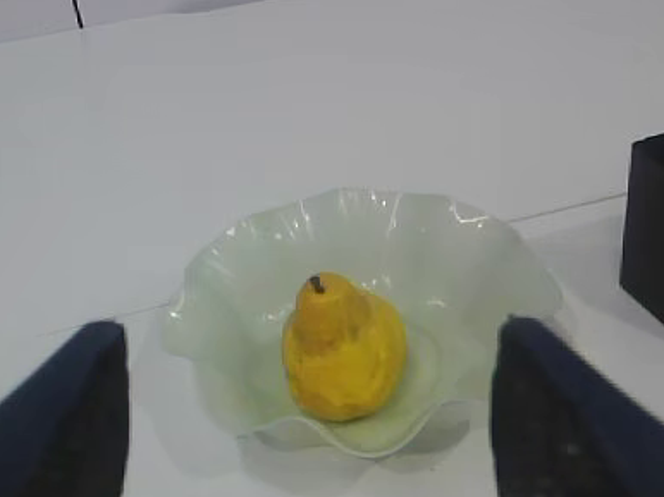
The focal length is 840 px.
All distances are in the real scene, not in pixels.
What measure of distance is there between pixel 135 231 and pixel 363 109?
255mm

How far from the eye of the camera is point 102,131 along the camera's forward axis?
0.81m

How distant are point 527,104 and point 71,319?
1.443 feet

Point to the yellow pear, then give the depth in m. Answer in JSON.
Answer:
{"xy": [344, 349], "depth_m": 0.443}

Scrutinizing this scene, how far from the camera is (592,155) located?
683 mm

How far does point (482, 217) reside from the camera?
0.54m

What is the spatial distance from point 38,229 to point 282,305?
244mm

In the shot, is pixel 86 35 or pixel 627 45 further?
pixel 86 35

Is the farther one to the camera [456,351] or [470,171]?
[470,171]

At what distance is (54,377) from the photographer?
3.92 inches

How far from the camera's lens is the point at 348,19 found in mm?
979

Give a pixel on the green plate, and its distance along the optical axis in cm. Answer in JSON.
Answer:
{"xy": [484, 270], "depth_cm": 52.1}

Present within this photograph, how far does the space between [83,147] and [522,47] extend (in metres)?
0.45

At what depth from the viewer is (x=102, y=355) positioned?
0.11 m

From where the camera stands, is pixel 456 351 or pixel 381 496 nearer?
pixel 381 496

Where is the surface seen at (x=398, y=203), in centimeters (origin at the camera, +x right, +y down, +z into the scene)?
(4.4, -3.0, 56.3)

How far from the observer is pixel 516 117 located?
29.44 inches

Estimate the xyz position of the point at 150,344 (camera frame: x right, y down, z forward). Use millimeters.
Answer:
(-116, 61, 547)

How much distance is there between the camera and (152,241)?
0.64m
